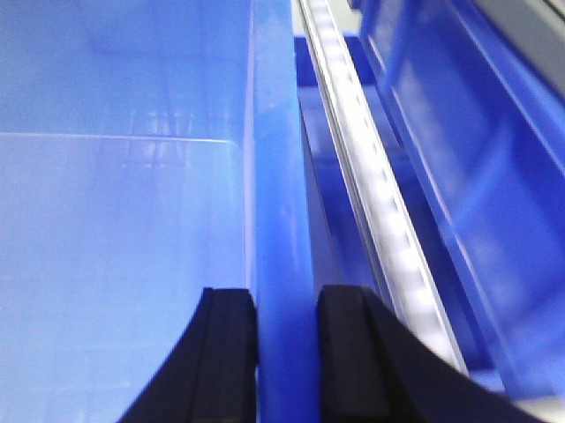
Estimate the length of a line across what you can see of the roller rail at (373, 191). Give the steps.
True size ≈ 4.9 cm
Opposite edges: (350, 200), (396, 183)
Size in the image = √((396 − 350)² + (200 − 183)²) = 49 px
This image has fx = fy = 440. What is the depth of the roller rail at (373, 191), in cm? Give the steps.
Depth = focal length × true size ÷ size in the image = 440 × 4.9 ÷ 49 = 44.0 cm
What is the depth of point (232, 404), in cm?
7.1
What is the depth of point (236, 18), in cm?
23.7
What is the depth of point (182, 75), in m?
0.276
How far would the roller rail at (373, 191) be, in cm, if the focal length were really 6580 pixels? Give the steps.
Depth = focal length × true size ÷ size in the image = 6580 × 4.9 ÷ 49 = 658.0 cm
